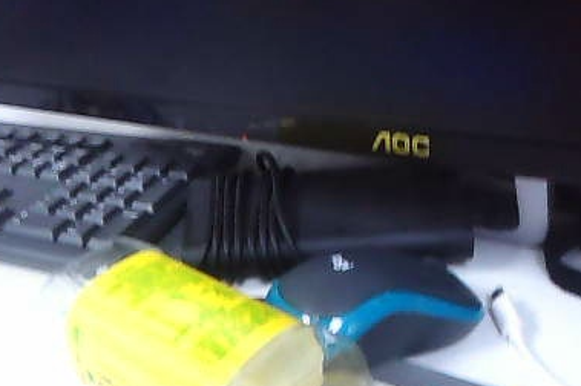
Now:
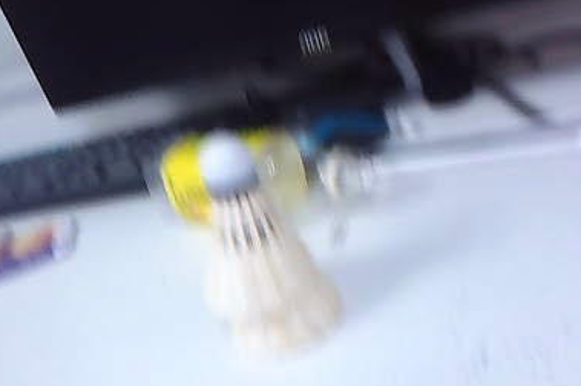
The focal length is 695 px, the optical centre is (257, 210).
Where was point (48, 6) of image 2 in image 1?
out of view
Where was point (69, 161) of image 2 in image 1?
out of view
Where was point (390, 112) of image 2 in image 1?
[474, 258]
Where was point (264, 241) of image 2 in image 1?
out of view
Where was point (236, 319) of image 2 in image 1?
out of view
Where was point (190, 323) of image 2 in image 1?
out of view
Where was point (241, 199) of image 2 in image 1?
out of view
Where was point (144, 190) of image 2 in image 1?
[57, 269]
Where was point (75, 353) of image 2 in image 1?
out of view
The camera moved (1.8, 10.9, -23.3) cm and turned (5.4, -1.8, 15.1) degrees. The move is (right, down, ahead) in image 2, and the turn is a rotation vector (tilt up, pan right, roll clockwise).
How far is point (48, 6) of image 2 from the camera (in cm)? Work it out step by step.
In image 1: out of view, so can't triangulate
Estimated depth ≈ 58.5 cm
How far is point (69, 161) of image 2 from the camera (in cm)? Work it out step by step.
In image 1: out of view, so can't triangulate
Estimated depth ≈ 69.7 cm
